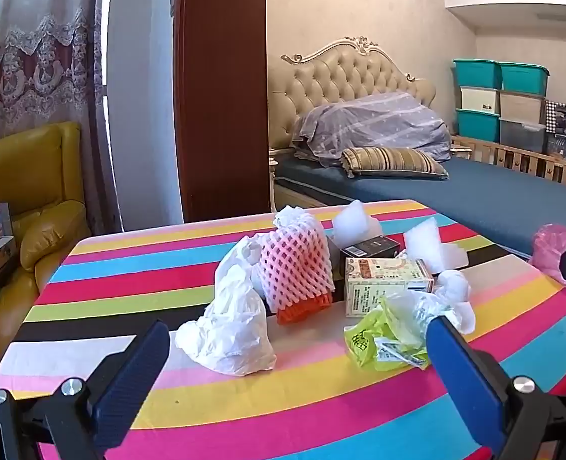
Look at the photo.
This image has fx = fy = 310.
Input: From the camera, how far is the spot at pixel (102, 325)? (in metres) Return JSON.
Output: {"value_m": 0.328}
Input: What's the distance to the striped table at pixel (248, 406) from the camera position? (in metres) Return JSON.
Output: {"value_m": 0.232}
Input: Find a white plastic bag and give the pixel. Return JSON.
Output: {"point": [228, 331]}
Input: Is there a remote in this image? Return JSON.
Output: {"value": false}
